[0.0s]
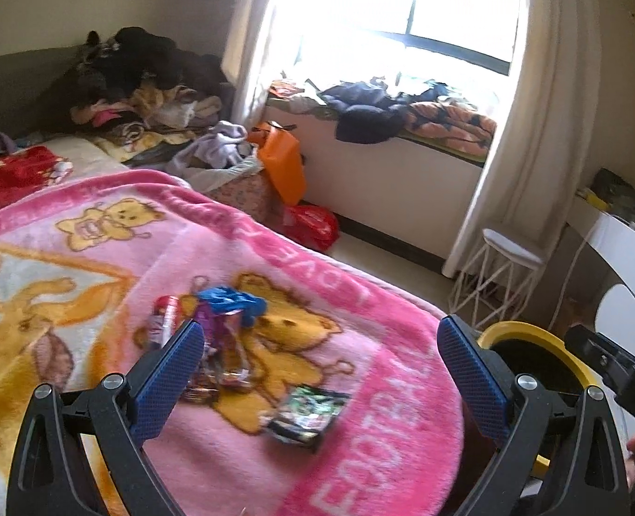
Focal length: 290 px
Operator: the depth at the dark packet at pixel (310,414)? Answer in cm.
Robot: From the viewpoint of this photo, the dark packet at pixel (310,414) is 21.6cm away.
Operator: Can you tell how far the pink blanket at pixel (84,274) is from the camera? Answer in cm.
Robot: The camera sees the pink blanket at pixel (84,274) at a depth of 29.6cm.
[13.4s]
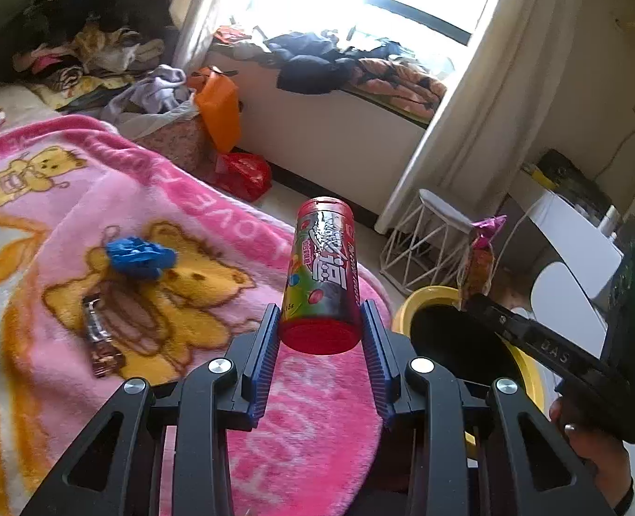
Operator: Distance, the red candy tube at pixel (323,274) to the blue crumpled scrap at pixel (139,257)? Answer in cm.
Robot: The straight-line distance between the red candy tube at pixel (323,274) and the blue crumpled scrap at pixel (139,257) is 21.1cm.
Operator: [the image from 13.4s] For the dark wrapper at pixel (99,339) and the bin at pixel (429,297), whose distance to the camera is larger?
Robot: Between the dark wrapper at pixel (99,339) and the bin at pixel (429,297), the one lying at greater depth is the bin.
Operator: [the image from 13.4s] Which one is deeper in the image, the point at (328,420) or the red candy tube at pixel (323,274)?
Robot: Ranking the red candy tube at pixel (323,274) and the point at (328,420) by depth, the farther comes out as the point at (328,420).
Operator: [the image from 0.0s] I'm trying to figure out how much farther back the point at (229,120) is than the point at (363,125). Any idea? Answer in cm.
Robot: Subtracting the depth of the point at (363,125) from that of the point at (229,120) gives 24.0cm.
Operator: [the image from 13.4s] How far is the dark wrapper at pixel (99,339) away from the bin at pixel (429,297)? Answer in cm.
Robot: The distance from the dark wrapper at pixel (99,339) to the bin at pixel (429,297) is 39.2cm.
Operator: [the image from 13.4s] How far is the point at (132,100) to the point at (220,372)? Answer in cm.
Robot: The vector from the point at (132,100) to the point at (220,372) has a length of 147.7cm.
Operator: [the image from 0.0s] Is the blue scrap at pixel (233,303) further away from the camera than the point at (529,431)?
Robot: Yes
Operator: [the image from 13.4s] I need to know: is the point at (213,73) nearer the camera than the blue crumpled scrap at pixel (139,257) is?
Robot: No
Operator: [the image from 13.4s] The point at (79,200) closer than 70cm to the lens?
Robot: Yes
